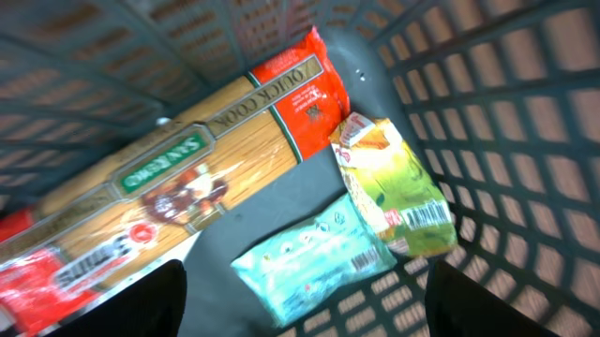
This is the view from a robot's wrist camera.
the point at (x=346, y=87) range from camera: 28.0 cm.
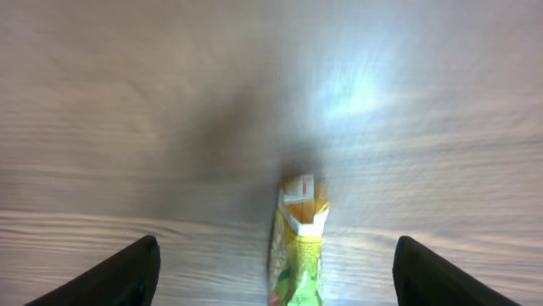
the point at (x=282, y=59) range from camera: 23.0 cm.
